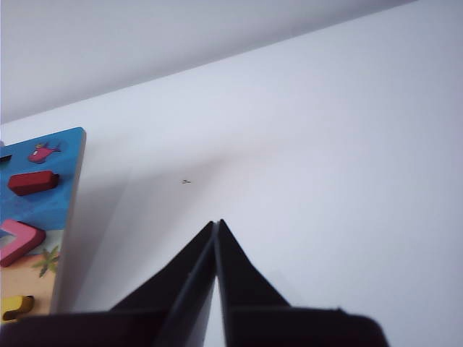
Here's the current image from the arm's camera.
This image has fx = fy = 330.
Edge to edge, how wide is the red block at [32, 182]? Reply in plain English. The red block at [32, 182] is approximately 1.6 cm in width.
